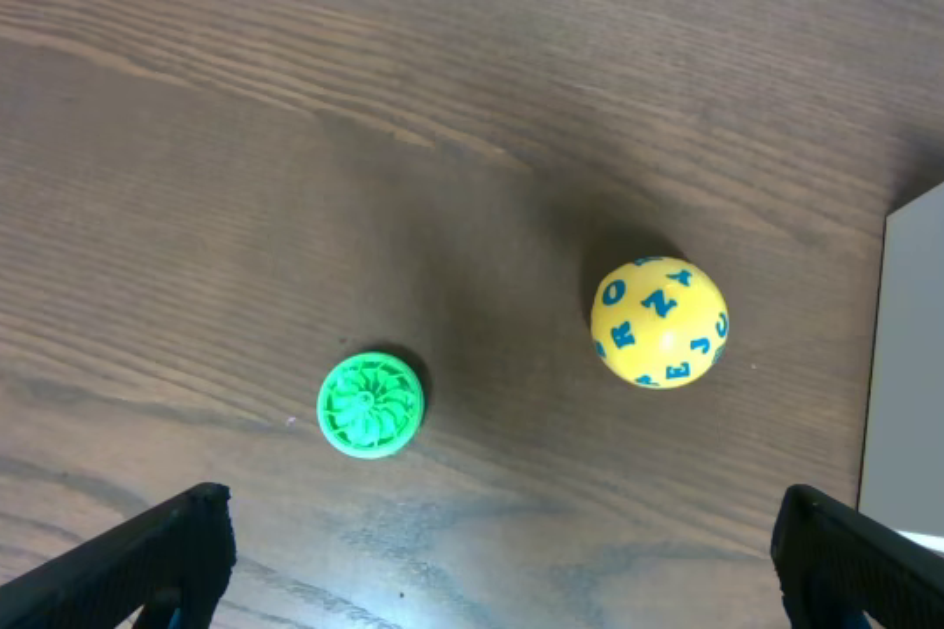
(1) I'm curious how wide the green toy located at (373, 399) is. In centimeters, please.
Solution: 5.2 cm
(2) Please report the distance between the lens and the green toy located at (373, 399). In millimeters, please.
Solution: 276 mm
